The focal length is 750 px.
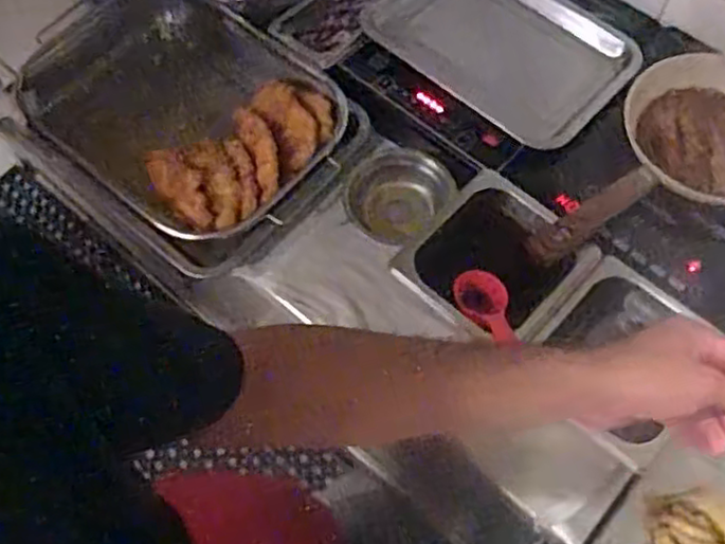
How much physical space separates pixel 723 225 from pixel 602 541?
0.362 metres

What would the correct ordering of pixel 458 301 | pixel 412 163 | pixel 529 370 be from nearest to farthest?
pixel 529 370 → pixel 458 301 → pixel 412 163

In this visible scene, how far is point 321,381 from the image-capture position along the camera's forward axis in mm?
519

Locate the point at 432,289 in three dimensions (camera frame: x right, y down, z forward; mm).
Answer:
(77, 19, 831)

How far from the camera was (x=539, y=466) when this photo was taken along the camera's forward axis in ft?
2.530

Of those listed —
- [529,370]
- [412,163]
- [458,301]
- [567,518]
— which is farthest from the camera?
[412,163]

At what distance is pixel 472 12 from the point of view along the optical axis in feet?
3.179

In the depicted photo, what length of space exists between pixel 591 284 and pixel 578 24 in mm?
358

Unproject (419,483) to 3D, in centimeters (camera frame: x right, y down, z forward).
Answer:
(5.9, 21.6, 77.7)

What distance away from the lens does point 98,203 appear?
87.4 cm

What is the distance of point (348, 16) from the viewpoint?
100.0 centimetres

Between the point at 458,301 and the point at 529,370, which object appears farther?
the point at 458,301

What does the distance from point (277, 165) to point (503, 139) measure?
0.272 metres

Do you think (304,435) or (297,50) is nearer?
(304,435)

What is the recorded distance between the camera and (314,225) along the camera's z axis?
35.69 inches

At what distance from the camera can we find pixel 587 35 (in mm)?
944

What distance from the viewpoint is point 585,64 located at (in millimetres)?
924

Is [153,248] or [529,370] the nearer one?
[529,370]

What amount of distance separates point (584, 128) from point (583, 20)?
0.553 ft

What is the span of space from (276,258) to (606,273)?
372 mm

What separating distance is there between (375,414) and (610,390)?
159mm

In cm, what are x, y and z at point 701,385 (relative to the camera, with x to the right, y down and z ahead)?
(22.6, 7.6, 50.2)

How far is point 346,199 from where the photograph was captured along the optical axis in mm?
917
